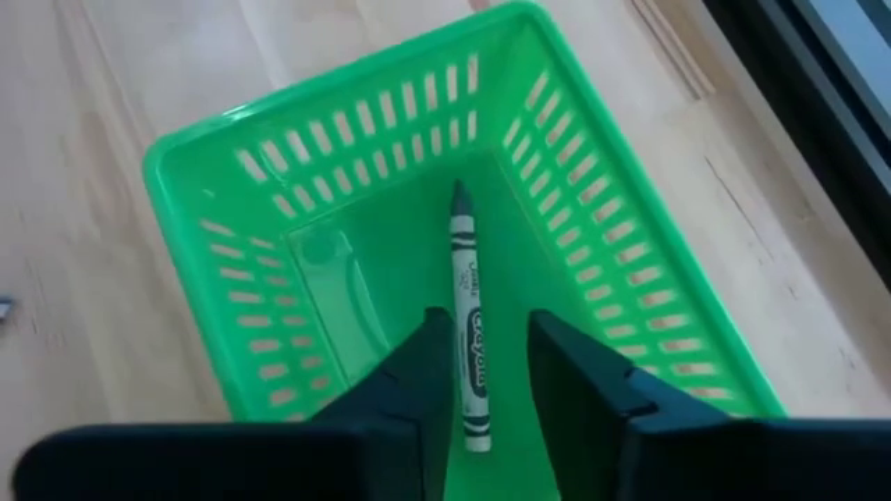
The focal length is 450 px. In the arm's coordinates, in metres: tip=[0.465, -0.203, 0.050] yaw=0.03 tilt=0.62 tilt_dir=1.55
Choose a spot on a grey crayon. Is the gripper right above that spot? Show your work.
Grey crayon: pixel (471, 334)
Spot straight below the gripper: (481, 339)
Offset right in the image ≈ -0.003 m
Offset up in the image ≈ 0.002 m
Image right, in the arm's axes = (cos(yaw), sin(yaw)) = (cos(0.03), sin(0.03)) = (1.000, 0.030)
Image up, in the arm's axes = (-sin(yaw), cos(yaw)) = (-0.030, 1.000)
Move = offset right × image right + offset up × image up = -0.003 × (1.000, 0.030) + 0.002 × (-0.030, 1.000) = (-0.003, 0.002) m
Target = tip + move = (0.465, -0.203) + (-0.003, 0.002) = (0.462, -0.201) m
Distance to move = √((-0.003)² + 0.002²) = 0.004 m
Lined up (within 0.02 m)? 0.004 < 0.02, so yes
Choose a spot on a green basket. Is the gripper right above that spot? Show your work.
Green basket: pixel (634, 301)
Spot straight below the gripper: (481, 339)
Offset right in the image ≈ 0.044 m
Offset up in the image ≈ 0.011 m
Image right, in the arm's axes = (cos(yaw), sin(yaw)) = (cos(0.03), sin(0.03)) = (1.000, 0.030)
Image up, in the arm's axes = (-sin(yaw), cos(yaw)) = (-0.030, 1.000)
Move = offset right × image right + offset up × image up = 0.044 × (1.000, 0.030) + 0.011 × (-0.030, 1.000) = (0.044, 0.012) m
Target = tip + move = (0.465, -0.203) + (0.044, 0.012) = (0.509, -0.191) m
Distance to move = √(0.044² + 0.012²) = 0.046 m
Lined up (within 0.02 m)? 0.046 ≥ 0.02, so no
